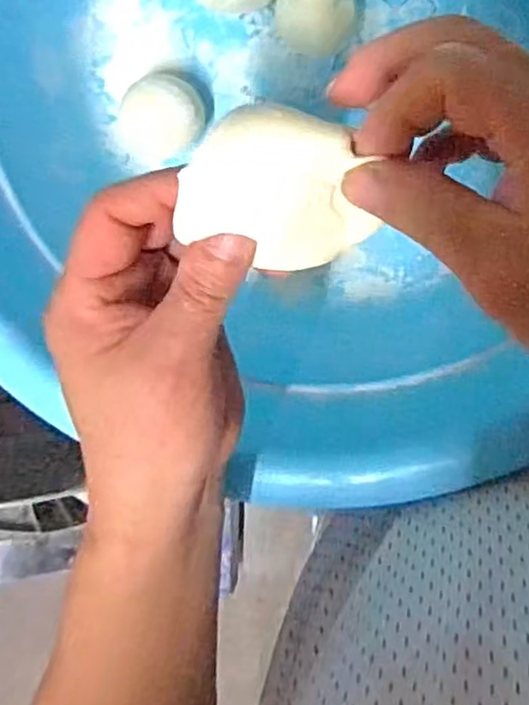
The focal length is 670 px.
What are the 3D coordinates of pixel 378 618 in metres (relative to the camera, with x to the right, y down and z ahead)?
(0.053, 0.109, 0.332)

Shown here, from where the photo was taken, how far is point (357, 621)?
34.0cm

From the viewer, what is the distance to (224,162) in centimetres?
23.0

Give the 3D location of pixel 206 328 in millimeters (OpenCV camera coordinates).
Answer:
(-20, -12, 260)

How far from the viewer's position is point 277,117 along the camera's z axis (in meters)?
0.218

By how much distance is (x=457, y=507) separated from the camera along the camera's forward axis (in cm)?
36.5

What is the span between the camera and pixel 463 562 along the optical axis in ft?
1.086

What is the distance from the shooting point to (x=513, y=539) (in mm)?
330

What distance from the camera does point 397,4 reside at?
44.6 centimetres

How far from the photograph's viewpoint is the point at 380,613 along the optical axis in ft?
1.095

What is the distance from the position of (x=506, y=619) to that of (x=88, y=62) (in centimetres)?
44.9

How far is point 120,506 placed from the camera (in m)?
0.287

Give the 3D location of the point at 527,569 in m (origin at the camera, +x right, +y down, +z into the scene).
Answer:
(0.115, 0.088, 0.313)

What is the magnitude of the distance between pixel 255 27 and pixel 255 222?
0.297 metres
